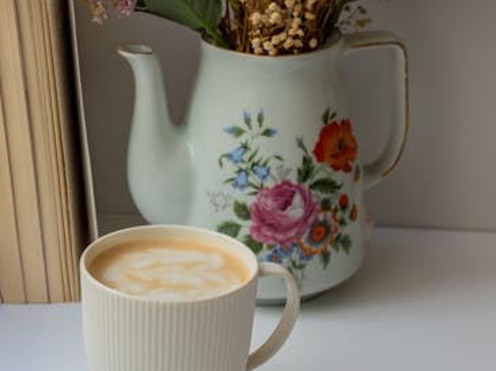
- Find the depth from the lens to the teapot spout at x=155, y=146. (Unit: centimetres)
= 107.7
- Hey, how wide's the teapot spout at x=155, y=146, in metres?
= 0.039
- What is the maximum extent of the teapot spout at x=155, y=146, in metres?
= 0.117
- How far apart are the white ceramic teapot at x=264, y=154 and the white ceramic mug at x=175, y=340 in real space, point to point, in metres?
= 0.183
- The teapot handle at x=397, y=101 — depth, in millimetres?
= 1124
